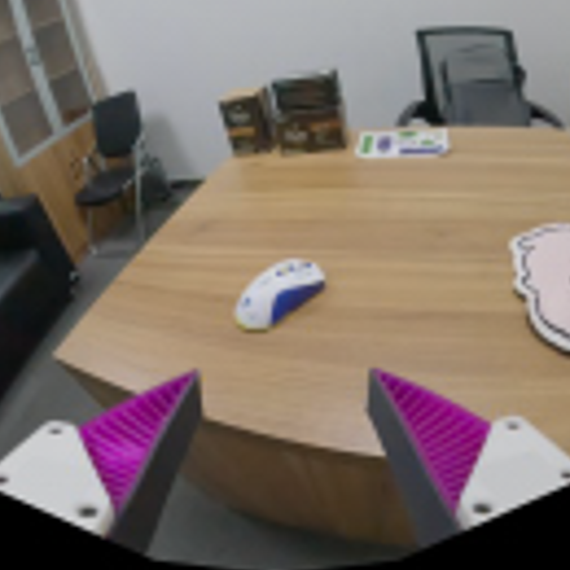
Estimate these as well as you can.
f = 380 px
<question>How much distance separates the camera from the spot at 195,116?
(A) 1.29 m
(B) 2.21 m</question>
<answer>(B) 2.21 m</answer>
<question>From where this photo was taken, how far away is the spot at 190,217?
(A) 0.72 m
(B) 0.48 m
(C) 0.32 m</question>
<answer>(A) 0.72 m</answer>
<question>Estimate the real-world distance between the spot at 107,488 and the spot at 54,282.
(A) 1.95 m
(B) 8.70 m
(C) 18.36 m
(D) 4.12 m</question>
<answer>(A) 1.95 m</answer>
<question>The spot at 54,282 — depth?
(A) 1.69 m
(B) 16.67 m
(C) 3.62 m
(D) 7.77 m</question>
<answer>(A) 1.69 m</answer>
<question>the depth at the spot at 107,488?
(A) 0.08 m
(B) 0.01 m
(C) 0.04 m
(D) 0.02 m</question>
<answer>(A) 0.08 m</answer>
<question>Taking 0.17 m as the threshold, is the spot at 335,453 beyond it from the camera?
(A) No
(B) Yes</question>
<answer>(B) Yes</answer>
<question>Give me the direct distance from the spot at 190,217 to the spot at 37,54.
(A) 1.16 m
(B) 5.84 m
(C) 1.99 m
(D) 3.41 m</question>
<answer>(C) 1.99 m</answer>
